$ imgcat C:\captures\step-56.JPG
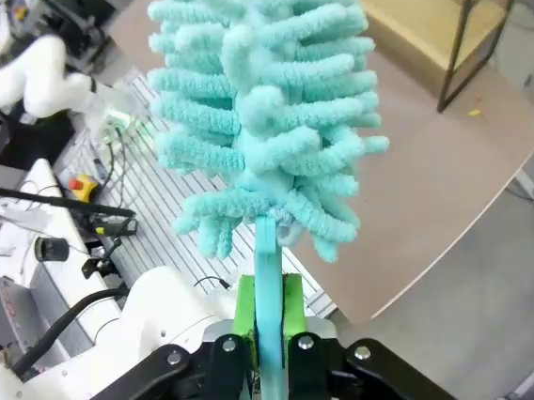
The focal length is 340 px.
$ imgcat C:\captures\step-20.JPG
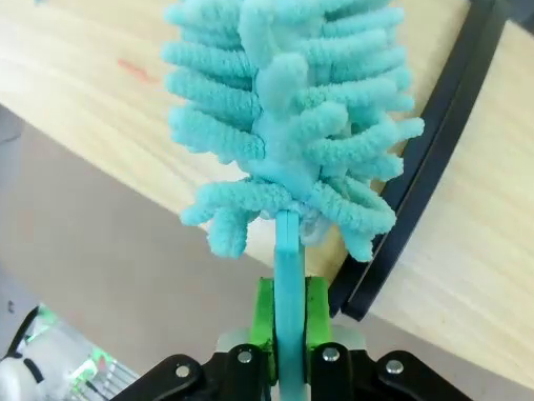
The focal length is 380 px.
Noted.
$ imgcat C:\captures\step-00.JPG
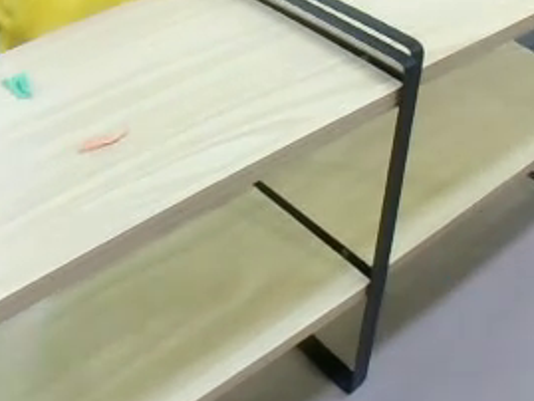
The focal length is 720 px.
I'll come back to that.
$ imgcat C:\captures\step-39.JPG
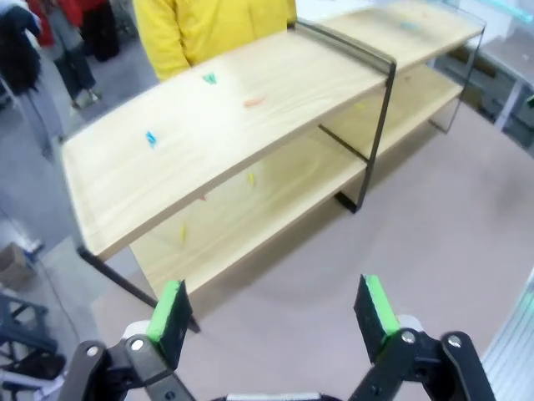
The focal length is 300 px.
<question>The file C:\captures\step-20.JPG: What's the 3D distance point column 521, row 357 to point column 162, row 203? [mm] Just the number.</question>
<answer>248</answer>
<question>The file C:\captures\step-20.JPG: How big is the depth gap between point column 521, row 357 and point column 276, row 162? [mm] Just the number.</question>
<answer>77</answer>
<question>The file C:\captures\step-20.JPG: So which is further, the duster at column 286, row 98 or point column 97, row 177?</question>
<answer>point column 97, row 177</answer>
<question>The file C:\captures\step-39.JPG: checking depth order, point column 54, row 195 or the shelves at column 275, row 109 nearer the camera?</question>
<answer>shelves at column 275, row 109</answer>
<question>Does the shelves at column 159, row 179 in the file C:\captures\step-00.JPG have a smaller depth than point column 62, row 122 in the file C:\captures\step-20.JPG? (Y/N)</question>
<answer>N.</answer>
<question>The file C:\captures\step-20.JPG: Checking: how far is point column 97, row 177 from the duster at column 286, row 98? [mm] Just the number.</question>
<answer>583</answer>
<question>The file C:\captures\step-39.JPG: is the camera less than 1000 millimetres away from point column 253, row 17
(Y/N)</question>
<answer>Y.</answer>
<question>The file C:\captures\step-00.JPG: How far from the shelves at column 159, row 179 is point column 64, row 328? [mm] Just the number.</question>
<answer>208</answer>
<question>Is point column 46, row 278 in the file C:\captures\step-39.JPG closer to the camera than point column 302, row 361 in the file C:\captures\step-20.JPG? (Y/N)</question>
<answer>N.</answer>
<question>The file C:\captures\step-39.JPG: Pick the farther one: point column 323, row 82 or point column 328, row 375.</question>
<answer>point column 328, row 375</answer>
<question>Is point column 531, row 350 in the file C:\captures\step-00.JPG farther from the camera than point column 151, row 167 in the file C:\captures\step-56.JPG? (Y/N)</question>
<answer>N.</answer>
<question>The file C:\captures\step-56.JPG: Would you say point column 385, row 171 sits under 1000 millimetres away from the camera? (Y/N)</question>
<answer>Y.</answer>
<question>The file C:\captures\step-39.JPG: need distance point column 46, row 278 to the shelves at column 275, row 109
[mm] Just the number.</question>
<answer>1950</answer>
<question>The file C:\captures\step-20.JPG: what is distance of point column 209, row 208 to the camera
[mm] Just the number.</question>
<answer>122</answer>
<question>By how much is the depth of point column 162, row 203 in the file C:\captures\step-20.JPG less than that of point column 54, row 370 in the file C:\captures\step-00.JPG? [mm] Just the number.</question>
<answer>266</answer>
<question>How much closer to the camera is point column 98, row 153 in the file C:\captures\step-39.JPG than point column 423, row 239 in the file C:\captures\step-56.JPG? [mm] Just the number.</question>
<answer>276</answer>
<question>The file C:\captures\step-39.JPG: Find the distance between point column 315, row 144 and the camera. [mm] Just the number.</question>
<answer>535</answer>
